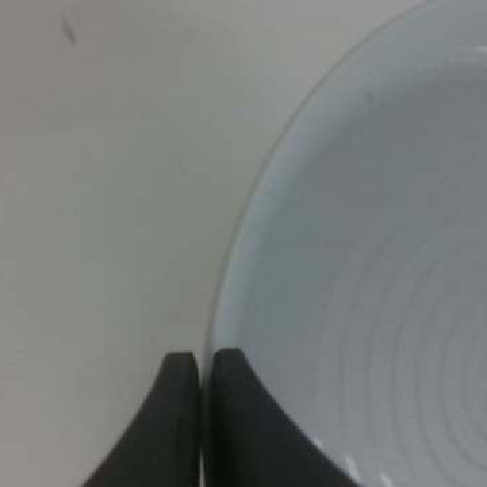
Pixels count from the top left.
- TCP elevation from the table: 11.9 centimetres
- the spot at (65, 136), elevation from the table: 0.0 centimetres
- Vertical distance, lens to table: 23.8 centimetres
